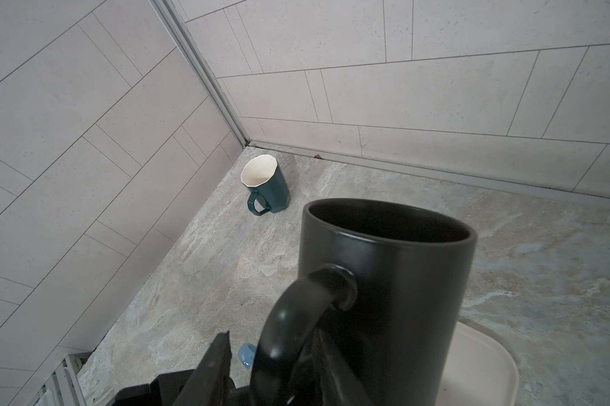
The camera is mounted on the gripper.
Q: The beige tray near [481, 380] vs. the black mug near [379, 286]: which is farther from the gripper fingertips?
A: the beige tray
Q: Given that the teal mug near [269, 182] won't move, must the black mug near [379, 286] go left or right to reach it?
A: left
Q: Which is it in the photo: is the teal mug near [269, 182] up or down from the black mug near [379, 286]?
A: up
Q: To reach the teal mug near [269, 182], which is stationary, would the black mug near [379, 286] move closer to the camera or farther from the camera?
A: farther
